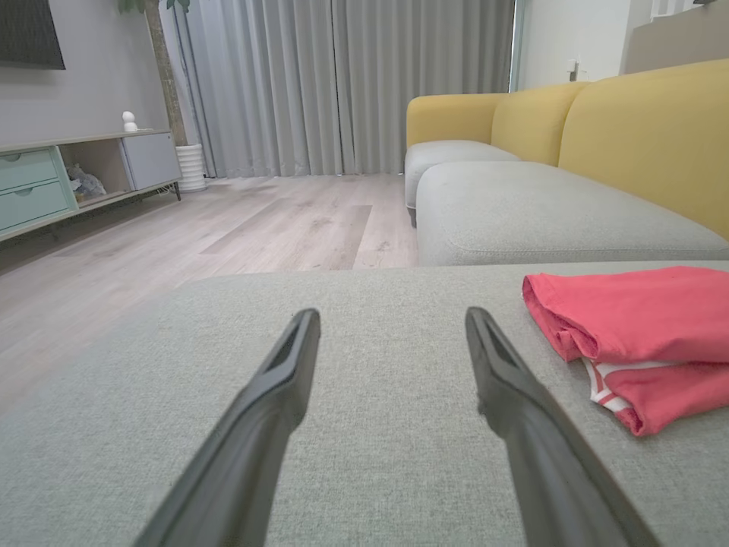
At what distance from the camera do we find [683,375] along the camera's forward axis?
0.221m

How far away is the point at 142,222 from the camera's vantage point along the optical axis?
2.265 meters

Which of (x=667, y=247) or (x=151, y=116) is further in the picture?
(x=151, y=116)

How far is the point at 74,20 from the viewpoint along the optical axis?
231.5cm

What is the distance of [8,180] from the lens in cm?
160.5

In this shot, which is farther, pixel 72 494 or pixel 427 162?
pixel 427 162

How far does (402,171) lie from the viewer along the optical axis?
11.991 feet

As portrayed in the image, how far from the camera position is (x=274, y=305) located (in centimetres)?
39.8

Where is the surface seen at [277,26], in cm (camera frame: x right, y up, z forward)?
(-74.6, 212.9, 329.7)

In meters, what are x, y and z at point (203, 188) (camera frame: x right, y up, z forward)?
(-1.323, 0.702, 3.166)

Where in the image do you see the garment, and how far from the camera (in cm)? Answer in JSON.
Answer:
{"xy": [695, 326], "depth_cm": 23.0}

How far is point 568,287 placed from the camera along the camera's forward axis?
0.298 metres

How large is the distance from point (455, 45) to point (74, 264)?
3.230 m

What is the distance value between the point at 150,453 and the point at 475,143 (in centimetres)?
255.1

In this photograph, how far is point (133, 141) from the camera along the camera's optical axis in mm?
2337

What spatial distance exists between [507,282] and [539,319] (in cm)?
10.0

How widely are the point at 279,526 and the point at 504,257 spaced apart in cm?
55.9
